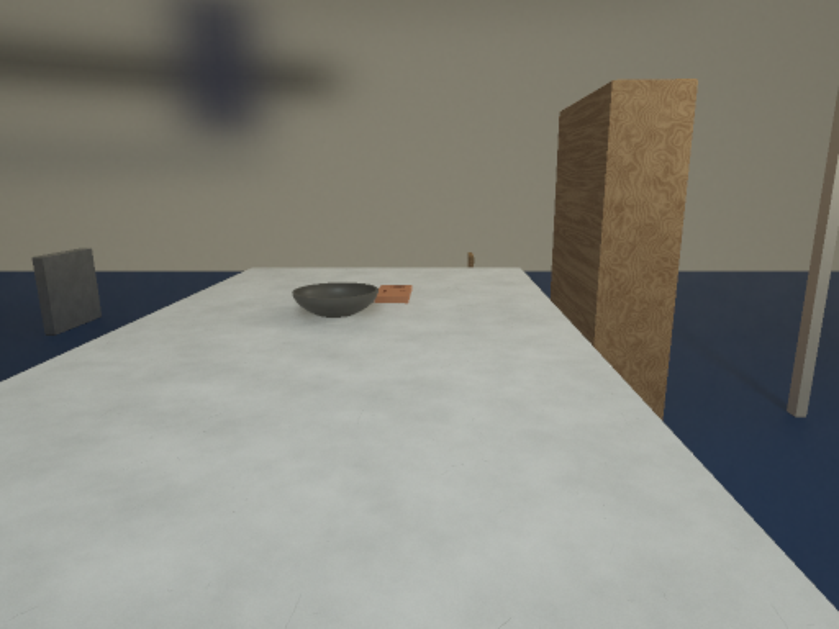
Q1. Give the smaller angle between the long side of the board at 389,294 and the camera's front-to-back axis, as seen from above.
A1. approx. 2°

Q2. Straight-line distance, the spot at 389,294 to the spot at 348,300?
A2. approx. 0.136m

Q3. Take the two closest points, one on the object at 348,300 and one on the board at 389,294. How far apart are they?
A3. approx. 0.024m

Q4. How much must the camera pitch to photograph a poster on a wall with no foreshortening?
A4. approx. 14°

